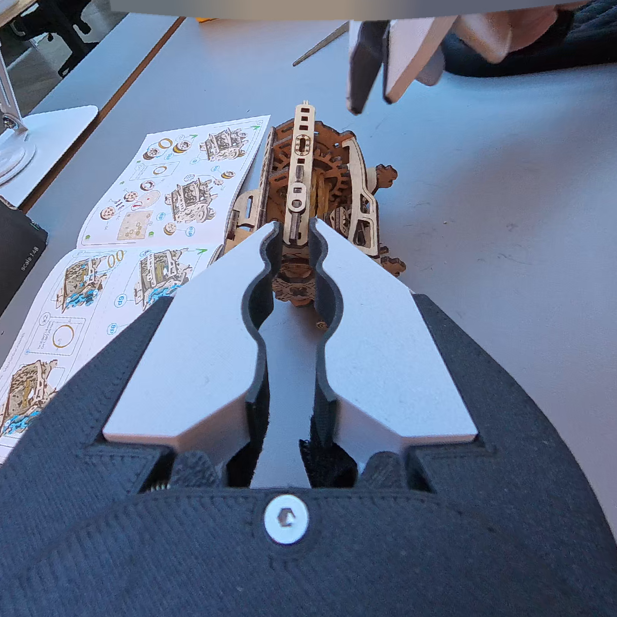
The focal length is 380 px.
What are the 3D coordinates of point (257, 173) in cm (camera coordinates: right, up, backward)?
(-4.2, 11.1, -29.0)

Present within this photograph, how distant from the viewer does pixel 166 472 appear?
2.56 inches

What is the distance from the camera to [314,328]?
0.21 meters

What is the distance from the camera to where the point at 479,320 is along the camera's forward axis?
0.19 m

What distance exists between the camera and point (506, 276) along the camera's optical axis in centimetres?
19.5

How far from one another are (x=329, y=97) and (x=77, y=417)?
12.97 inches

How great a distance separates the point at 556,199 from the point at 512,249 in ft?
0.14

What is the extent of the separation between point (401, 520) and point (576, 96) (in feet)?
0.99

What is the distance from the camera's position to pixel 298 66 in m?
0.36

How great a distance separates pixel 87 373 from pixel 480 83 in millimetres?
321

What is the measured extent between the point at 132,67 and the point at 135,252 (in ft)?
1.25

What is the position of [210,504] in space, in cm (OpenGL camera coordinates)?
(-1.4, -2.6, -5.6)

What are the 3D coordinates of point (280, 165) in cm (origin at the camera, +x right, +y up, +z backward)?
(-1.4, 7.2, -17.7)

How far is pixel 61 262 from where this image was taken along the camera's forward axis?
0.29 meters

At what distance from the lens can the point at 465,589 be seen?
5.0cm

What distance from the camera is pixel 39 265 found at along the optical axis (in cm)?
30.9

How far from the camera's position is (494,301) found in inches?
7.51

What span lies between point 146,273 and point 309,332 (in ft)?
0.42
